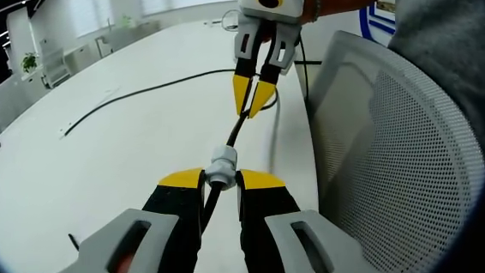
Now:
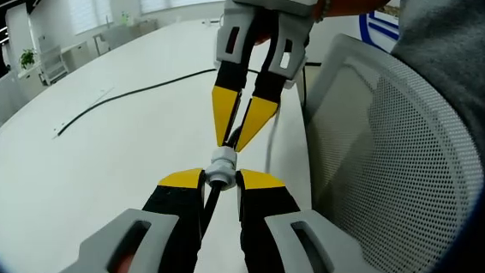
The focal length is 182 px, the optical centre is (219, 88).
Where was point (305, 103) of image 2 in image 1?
[307, 99]
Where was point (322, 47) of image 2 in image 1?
[322, 45]
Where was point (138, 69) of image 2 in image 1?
[142, 70]
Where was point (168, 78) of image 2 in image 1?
[174, 78]
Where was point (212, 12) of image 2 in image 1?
[214, 13]
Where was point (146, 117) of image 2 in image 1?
[152, 116]
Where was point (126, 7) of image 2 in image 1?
[127, 9]
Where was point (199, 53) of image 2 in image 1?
[202, 53]
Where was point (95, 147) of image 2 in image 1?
[102, 146]
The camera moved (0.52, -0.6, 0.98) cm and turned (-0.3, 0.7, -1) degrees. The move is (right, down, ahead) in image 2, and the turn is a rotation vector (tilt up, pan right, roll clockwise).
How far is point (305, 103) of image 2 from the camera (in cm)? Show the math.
Same point in image 1: (307, 99)
Lens distortion: too large to triangulate
Depth ~ 36.1 cm
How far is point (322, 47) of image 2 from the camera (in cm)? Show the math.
Same point in image 1: (322, 45)
Lens distortion: too large to triangulate
Depth ~ 211.1 cm
